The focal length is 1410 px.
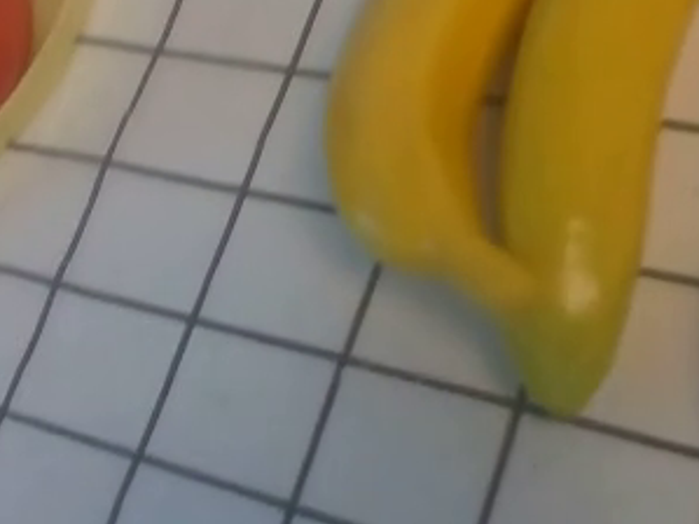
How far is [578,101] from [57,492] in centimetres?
18.0

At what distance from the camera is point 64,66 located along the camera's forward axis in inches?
17.79

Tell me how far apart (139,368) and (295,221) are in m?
0.060

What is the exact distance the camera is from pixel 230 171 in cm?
41.2

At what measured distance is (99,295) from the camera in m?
0.414

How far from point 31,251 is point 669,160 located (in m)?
0.194

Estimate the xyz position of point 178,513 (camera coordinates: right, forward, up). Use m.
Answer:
(-0.045, 0.374, -0.066)

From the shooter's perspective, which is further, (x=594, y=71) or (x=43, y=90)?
(x=43, y=90)

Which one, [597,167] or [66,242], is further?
[66,242]

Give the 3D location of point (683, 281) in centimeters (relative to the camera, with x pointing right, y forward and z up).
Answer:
(8.0, 34.2, -0.5)

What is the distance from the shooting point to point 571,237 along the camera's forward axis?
1.049ft

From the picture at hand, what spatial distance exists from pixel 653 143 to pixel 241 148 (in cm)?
12.8

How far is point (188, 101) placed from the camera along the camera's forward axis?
1.408 feet

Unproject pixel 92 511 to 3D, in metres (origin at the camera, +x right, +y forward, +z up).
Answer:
(-0.070, 0.386, -0.067)

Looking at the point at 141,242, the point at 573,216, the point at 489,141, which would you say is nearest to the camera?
the point at 573,216

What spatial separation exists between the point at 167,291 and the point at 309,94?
0.231 ft

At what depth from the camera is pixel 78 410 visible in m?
0.401

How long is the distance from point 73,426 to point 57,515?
0.082ft

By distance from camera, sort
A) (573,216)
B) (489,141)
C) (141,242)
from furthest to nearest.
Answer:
(141,242), (489,141), (573,216)

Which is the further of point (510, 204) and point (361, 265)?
point (361, 265)

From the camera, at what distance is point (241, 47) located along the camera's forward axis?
1.408 feet

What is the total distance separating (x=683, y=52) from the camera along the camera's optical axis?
36.6 centimetres

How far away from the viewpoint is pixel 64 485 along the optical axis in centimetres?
39.3
